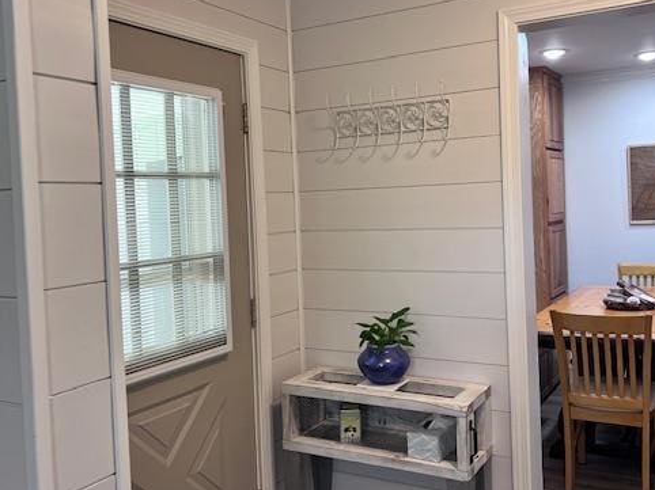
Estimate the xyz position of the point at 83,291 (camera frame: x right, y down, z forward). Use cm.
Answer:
(-46, 9, 128)

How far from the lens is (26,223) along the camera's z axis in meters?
1.18

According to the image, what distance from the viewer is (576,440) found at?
3.48 metres

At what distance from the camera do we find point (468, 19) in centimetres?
240

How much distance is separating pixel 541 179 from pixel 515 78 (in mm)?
2611

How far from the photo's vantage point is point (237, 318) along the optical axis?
8.30 ft

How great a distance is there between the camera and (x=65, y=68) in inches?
49.4

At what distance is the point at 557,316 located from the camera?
123 inches

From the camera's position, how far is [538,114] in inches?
187

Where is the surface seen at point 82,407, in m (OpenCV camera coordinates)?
(-0.46, 0.31, 1.29)

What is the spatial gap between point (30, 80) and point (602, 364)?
10.1 ft

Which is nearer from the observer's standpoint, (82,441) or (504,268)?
(82,441)

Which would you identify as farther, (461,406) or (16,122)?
(461,406)

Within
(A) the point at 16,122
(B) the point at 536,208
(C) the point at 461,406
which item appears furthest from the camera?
(B) the point at 536,208

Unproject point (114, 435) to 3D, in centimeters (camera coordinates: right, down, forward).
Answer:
(-42, 38, 135)

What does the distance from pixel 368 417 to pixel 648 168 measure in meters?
3.67

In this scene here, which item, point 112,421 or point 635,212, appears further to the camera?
point 635,212

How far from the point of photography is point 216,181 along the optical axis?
2419 millimetres

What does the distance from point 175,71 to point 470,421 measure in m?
1.58

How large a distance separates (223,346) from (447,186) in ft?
3.40

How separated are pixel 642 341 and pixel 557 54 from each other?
2.24 m

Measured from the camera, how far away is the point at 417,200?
2560 millimetres

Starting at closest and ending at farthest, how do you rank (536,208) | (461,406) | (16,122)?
(16,122) → (461,406) → (536,208)
